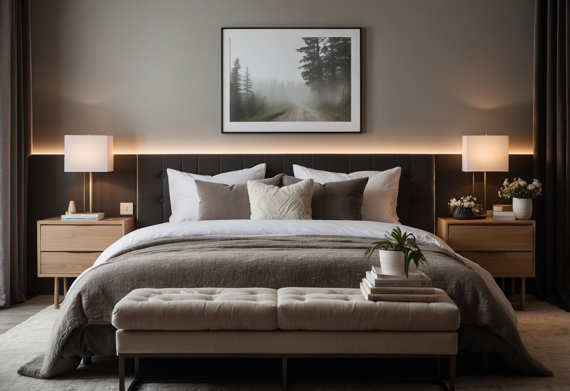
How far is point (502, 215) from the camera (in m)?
3.910
